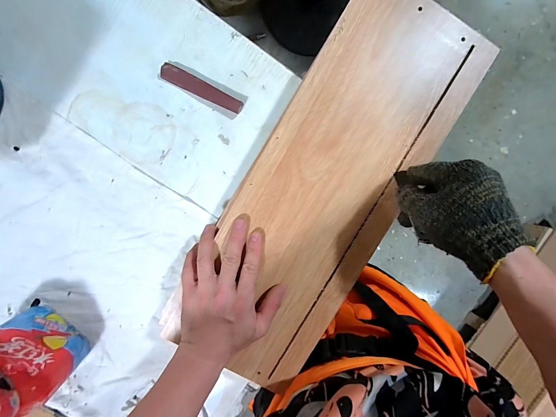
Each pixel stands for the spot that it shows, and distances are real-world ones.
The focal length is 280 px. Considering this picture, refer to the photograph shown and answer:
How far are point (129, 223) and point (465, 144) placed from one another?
137.8cm

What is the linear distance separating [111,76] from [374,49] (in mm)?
337

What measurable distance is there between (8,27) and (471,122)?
1456mm

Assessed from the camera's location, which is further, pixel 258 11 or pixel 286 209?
pixel 258 11

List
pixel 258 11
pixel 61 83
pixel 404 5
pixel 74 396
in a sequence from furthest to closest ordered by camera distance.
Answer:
1. pixel 258 11
2. pixel 74 396
3. pixel 61 83
4. pixel 404 5

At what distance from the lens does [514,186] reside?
4.227 ft

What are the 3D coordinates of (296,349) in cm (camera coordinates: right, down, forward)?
(2.4, 18.8, 36.6)

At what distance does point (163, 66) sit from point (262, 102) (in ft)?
0.44

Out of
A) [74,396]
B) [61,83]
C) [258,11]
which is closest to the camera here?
[61,83]

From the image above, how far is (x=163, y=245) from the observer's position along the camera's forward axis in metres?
0.40

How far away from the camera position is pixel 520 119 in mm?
1245

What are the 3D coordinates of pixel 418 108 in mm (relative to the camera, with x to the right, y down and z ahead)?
(171, -122, 334)

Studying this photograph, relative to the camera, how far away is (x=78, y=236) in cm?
38.5

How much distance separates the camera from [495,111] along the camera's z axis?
121.9 centimetres

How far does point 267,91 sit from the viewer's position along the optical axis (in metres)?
0.38

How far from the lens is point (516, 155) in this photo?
1.27m

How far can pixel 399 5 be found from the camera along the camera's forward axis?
1.045 ft

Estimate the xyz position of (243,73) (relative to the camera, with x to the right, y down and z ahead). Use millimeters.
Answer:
(-47, -184, 374)

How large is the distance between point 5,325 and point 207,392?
0.901 ft

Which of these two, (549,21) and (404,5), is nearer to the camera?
(404,5)

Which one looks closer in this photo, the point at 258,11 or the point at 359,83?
the point at 359,83

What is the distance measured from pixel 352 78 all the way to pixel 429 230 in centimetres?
19.4

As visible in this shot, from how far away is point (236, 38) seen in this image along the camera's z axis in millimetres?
366
